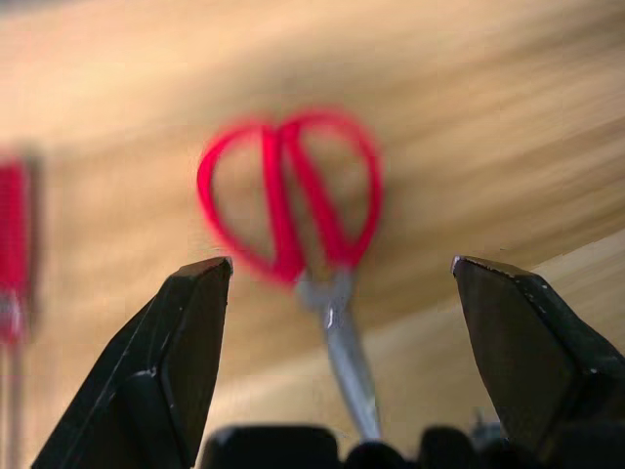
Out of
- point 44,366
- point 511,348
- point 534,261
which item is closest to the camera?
point 511,348

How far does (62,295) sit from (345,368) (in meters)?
0.133

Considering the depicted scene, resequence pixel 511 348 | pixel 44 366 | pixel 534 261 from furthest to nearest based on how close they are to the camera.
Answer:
1. pixel 534 261
2. pixel 44 366
3. pixel 511 348

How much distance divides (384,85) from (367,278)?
11.2 centimetres

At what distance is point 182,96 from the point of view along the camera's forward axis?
20.6 centimetres

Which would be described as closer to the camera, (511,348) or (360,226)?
(511,348)

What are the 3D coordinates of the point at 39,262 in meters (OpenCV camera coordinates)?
(-0.128, 0.012, 0.179)

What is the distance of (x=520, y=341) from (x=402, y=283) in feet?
0.353

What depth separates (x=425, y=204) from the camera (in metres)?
0.197

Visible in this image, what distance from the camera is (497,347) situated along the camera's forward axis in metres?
0.083

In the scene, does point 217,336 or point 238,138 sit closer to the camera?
point 217,336

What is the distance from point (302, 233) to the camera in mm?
189

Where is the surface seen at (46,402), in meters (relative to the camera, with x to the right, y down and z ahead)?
(-0.114, 0.071, 0.164)

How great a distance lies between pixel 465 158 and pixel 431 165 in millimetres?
20

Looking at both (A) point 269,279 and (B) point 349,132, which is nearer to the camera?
(A) point 269,279

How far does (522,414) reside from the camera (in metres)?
0.074

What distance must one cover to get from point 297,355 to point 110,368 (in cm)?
11.5

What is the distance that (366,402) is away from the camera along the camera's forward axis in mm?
166

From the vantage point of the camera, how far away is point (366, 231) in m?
0.191

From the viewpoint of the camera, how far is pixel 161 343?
0.214ft

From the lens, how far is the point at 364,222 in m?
0.192

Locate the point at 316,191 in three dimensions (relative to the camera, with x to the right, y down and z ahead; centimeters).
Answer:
(0.2, -2.3, 19.5)

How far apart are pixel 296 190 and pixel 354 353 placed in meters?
0.084
